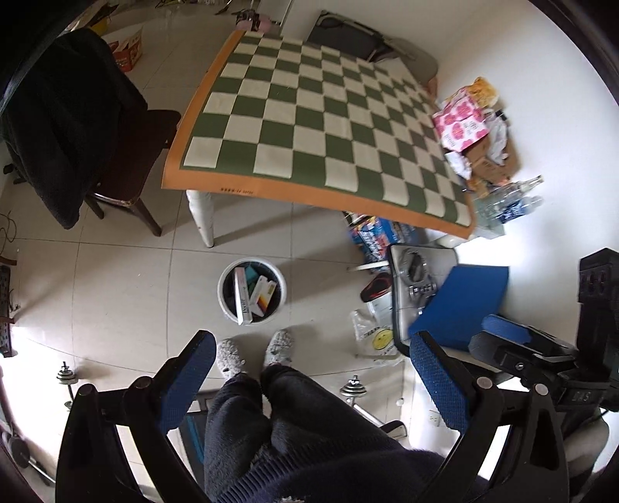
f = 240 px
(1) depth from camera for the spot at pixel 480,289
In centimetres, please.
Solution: It's 77.7 cm away.
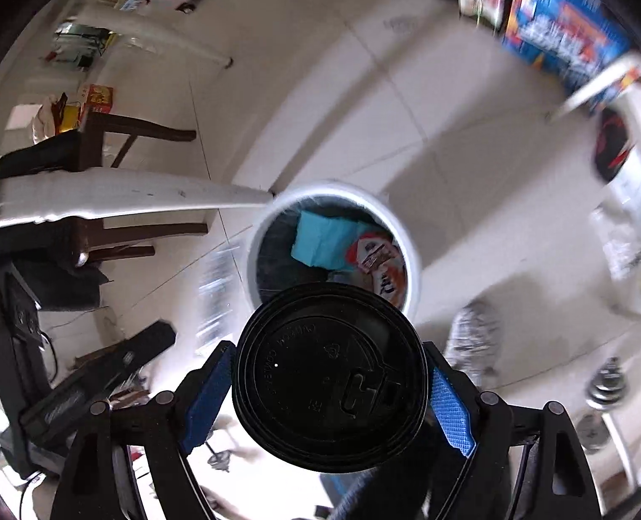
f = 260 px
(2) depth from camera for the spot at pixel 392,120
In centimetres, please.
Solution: It's 51.3 cm away.
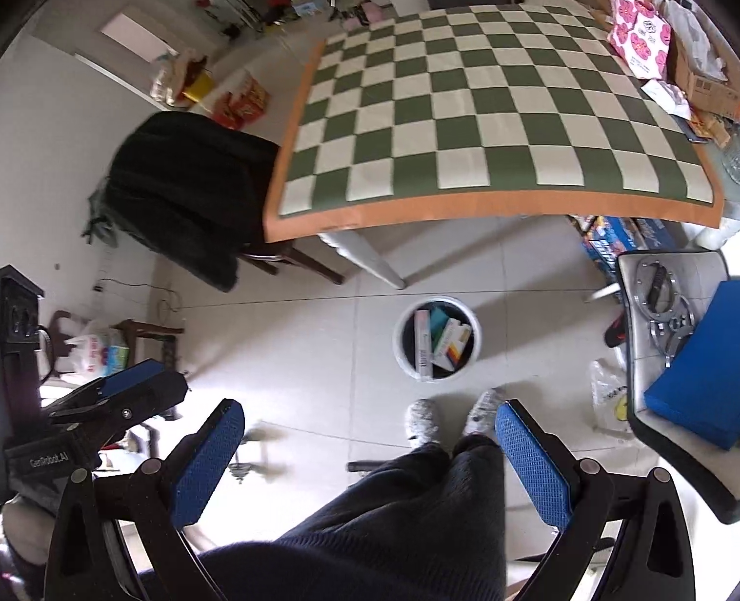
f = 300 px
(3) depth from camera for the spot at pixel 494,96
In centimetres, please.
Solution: It's 42.7 cm away.
